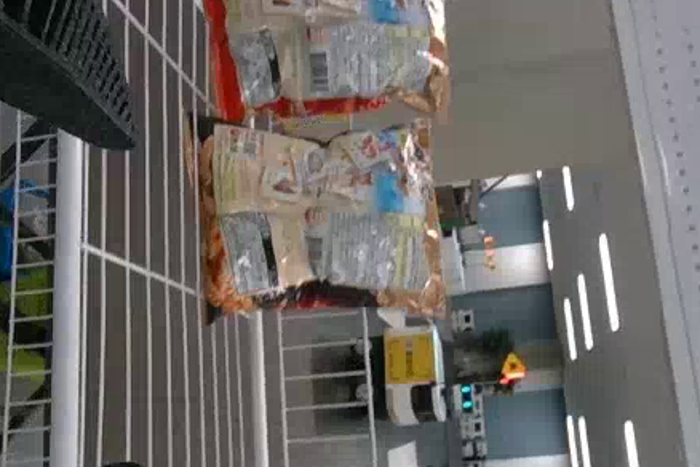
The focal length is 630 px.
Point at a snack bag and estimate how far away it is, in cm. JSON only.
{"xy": [330, 31], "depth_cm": 51.5}
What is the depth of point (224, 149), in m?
0.473
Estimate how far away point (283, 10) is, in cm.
50.4
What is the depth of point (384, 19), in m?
0.525
